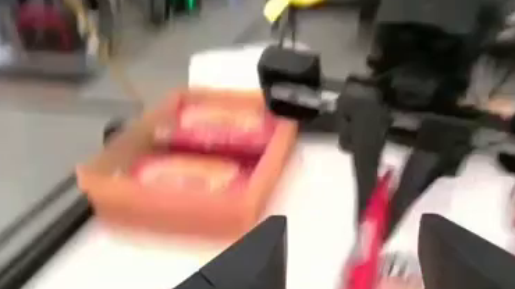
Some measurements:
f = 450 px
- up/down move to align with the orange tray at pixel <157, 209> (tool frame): down: 14 centimeters
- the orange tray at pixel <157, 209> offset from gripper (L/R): left: 17 centimeters
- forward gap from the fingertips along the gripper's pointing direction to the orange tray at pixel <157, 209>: 31 centimeters
